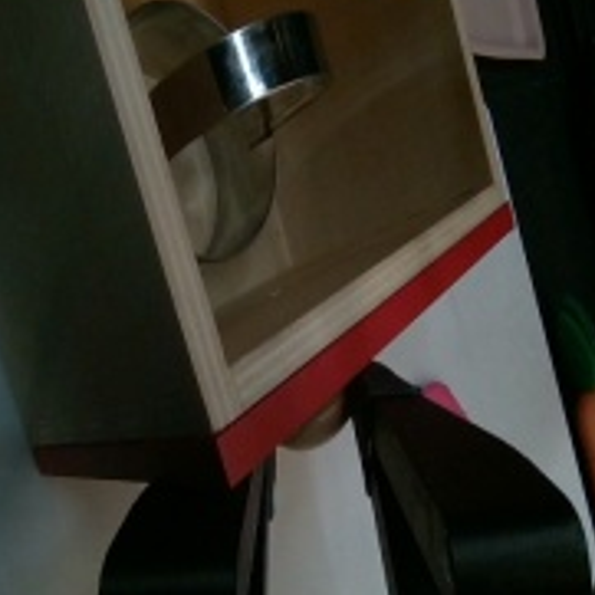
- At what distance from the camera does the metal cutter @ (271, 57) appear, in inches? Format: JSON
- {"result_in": 4.1}
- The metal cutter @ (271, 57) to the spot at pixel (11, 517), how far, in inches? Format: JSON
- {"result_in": 4.3}
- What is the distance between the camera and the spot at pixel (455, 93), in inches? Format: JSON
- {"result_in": 5.3}
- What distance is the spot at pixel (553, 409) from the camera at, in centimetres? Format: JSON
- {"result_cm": 35.5}
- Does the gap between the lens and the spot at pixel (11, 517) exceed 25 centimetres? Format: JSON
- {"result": false}
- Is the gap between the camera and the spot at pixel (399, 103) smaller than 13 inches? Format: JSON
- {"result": true}
